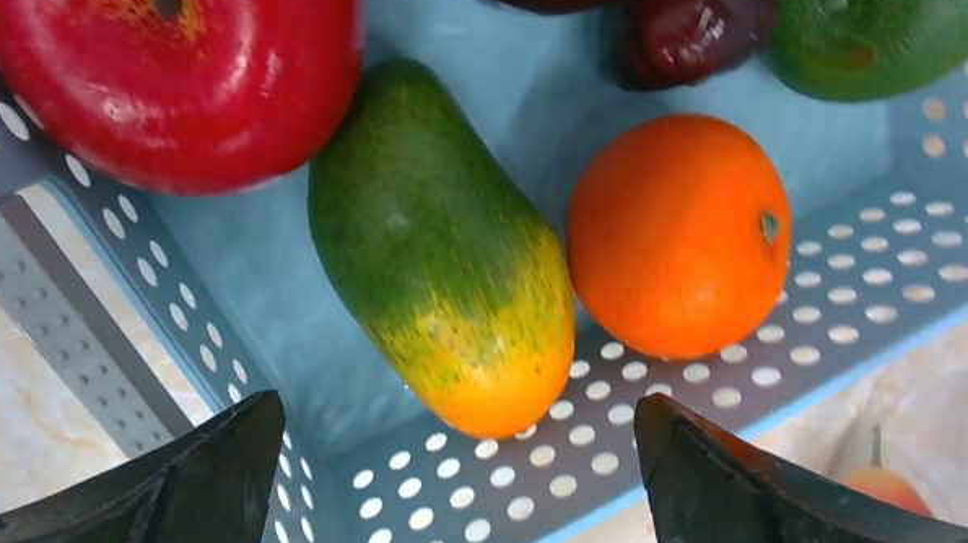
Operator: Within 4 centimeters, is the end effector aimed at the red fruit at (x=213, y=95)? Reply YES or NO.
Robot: NO
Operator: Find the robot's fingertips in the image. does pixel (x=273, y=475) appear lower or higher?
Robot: lower
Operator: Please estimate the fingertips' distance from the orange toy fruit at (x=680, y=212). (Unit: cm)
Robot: 8.6
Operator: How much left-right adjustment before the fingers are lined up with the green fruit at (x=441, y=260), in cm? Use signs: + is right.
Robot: -0.5
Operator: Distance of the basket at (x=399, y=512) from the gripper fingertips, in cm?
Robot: 7.7
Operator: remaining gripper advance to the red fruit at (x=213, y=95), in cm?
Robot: 3.8
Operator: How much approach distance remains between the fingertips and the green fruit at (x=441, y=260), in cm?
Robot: 4.1
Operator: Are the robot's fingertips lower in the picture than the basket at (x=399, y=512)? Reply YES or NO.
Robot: NO
